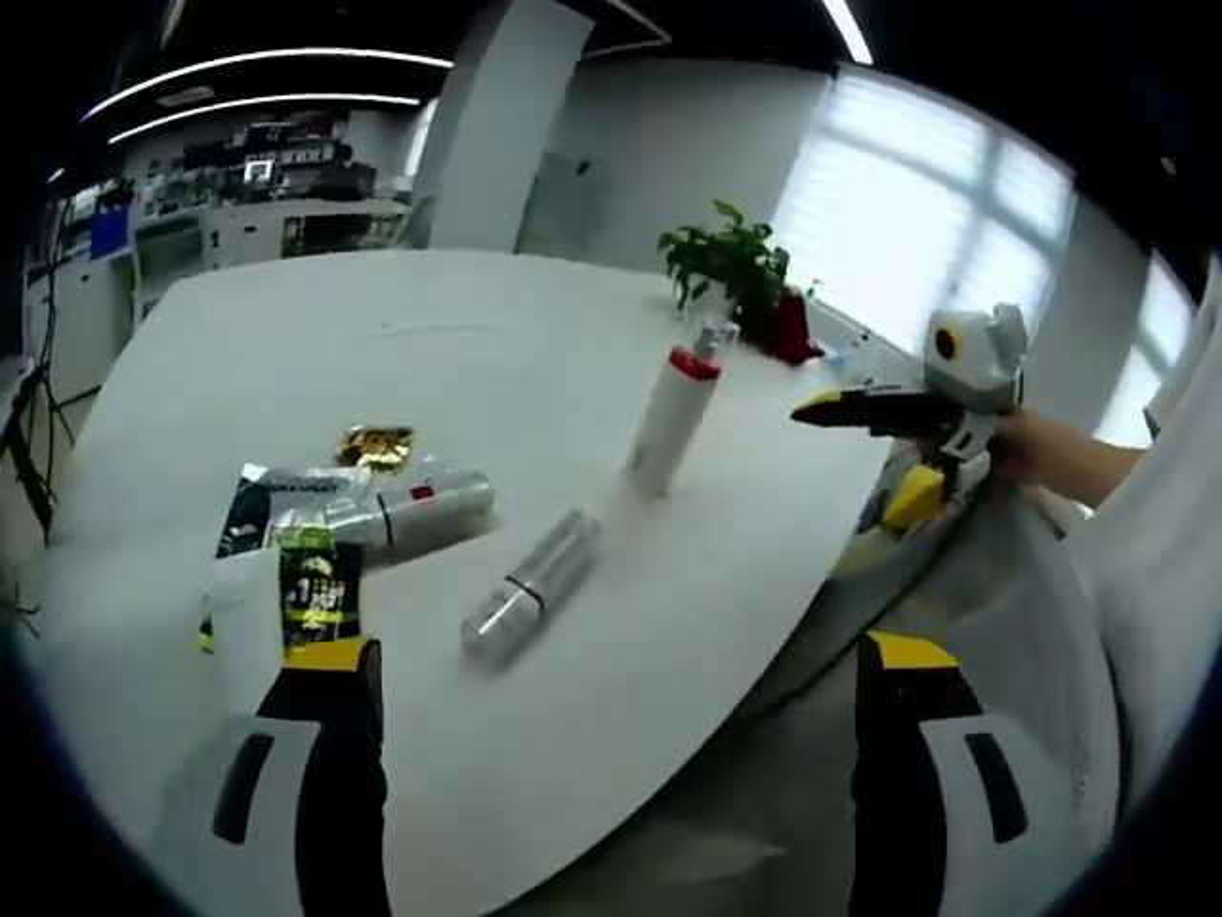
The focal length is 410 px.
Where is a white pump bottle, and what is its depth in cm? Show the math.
Location: (671, 415)
Edges: (648, 406), (697, 427)
Size in the image = sqrt((697 - 648)^2 + (427 - 406)^2) = 53 px
Actual size: about 4.5 cm
Depth = focal length * actual size / size in the image = 410 * 4.5 / 53 = 34.8 cm
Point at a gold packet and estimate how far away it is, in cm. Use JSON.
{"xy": [375, 446], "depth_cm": 30.7}
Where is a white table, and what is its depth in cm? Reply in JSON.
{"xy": [289, 363], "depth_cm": 35.5}
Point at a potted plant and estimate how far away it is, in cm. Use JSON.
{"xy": [734, 264], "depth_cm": 91.3}
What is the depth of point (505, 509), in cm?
30.6
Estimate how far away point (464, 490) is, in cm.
26.8
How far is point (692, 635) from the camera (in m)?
0.262
